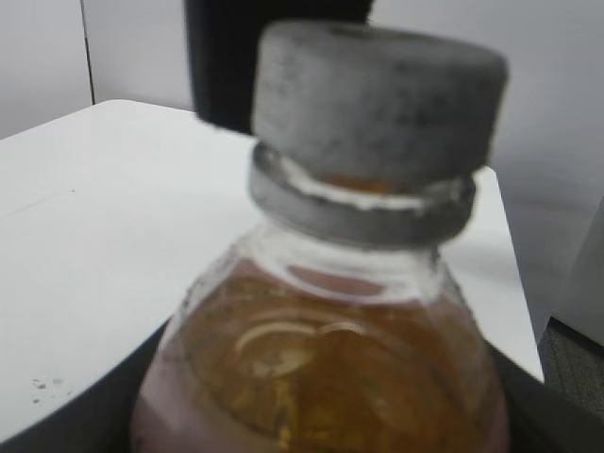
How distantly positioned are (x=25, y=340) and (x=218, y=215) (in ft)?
0.69

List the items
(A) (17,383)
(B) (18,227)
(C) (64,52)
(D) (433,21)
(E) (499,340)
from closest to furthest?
(A) (17,383), (E) (499,340), (B) (18,227), (D) (433,21), (C) (64,52)

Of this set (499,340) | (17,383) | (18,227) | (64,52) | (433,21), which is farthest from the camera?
(64,52)

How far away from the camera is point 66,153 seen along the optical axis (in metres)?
0.57

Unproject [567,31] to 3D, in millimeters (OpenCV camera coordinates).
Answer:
(317, -214, 559)

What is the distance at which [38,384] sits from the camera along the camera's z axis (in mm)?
273

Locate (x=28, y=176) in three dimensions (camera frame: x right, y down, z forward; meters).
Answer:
(-0.297, -0.038, 0.509)

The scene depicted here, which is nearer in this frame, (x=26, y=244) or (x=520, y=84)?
(x=26, y=244)

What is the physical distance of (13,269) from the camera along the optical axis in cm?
36.7

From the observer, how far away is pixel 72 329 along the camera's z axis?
316 millimetres

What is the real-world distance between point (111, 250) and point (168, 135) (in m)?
0.29

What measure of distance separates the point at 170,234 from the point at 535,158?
491 millimetres

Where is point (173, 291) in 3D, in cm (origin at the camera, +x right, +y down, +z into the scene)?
(-10.1, 6.2, 36.3)

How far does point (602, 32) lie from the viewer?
21.62 inches

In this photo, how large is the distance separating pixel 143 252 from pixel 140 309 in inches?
3.01

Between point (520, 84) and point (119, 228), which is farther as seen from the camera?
point (520, 84)

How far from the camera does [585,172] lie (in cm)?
62.3

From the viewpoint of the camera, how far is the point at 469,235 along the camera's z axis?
1.557 feet

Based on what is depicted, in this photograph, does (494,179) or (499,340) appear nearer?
(499,340)

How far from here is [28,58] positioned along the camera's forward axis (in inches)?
26.83

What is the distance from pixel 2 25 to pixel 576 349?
1379 mm

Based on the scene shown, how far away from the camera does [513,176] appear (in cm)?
65.3

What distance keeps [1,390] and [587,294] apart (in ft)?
3.66
